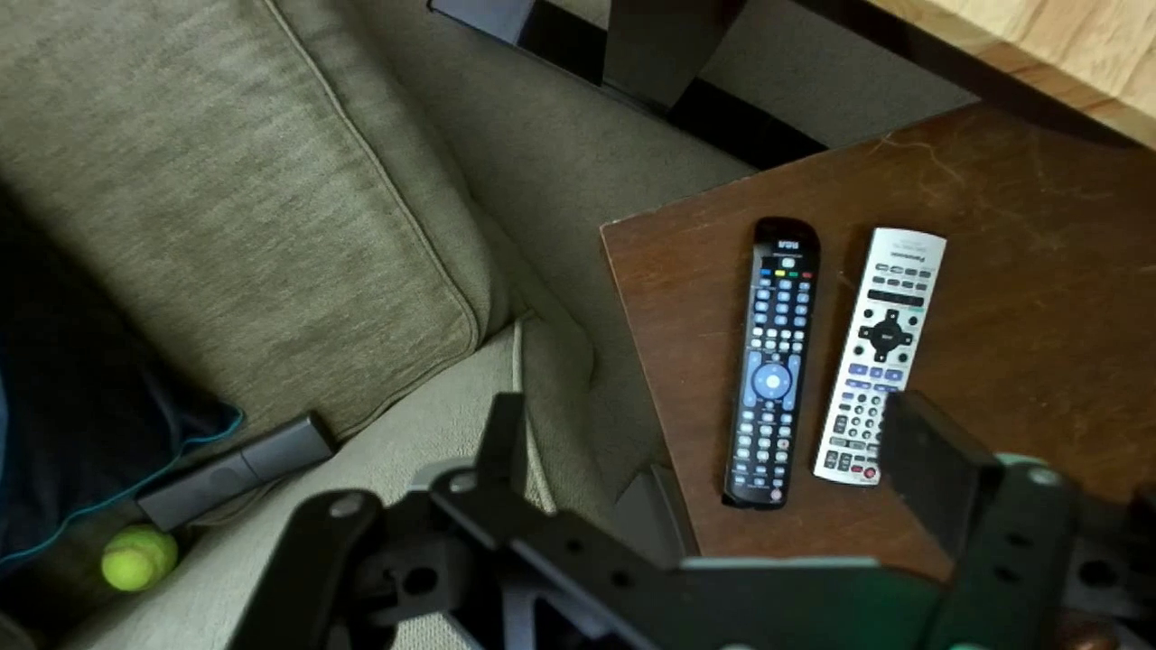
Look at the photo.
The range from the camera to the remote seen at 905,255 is 47 centimetres.
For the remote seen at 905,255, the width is 5 centimetres.
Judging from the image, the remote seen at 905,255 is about 19 centimetres long.
